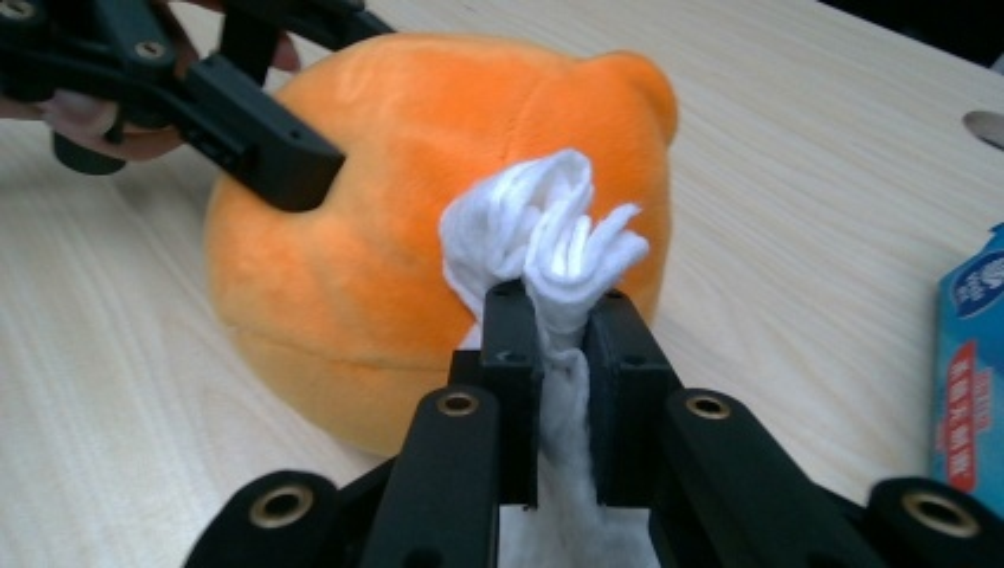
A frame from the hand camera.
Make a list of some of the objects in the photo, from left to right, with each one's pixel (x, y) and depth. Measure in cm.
orange plush toy: [344, 308]; 12.7 cm
blue carton: [969, 372]; 17.8 cm

